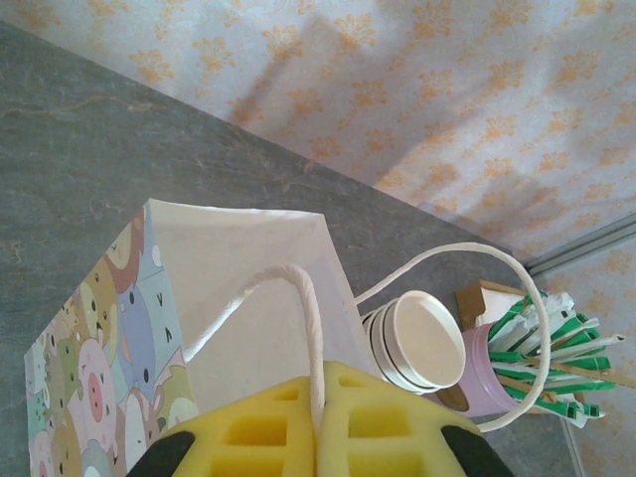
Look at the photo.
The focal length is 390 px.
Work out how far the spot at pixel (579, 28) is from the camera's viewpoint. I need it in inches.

19.2 inches

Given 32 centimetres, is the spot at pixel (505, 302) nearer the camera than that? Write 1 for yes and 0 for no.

0

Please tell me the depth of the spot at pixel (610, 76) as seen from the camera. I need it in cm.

54.0 centimetres

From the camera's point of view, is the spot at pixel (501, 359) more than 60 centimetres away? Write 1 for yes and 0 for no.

0

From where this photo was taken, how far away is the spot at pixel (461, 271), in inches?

30.2 inches

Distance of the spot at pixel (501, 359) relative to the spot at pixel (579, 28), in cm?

42.2 centimetres

